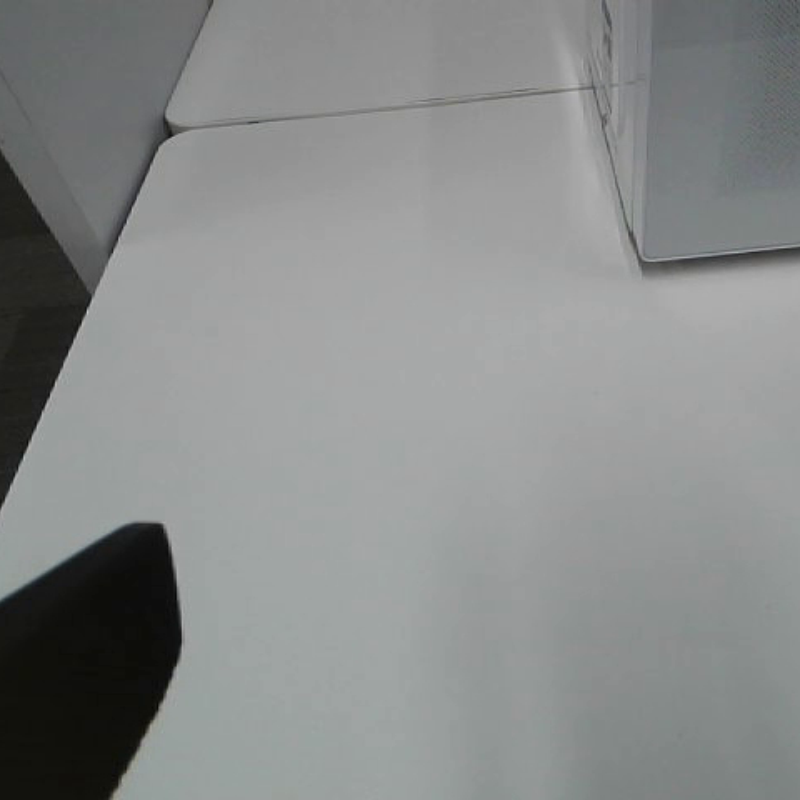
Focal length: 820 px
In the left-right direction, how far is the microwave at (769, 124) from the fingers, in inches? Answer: 5.9 inches right
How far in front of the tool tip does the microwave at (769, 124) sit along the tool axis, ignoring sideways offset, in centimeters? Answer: 37.2 centimeters
